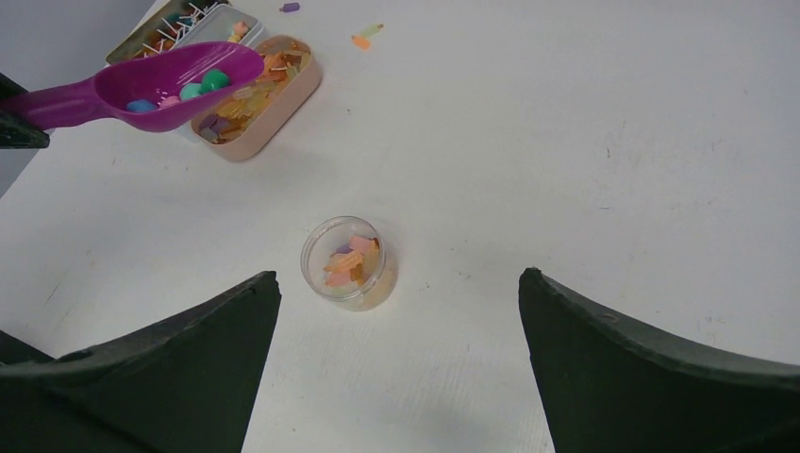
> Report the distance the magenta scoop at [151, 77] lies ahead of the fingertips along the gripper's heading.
22 cm
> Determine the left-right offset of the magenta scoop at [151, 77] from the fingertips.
left 20 cm
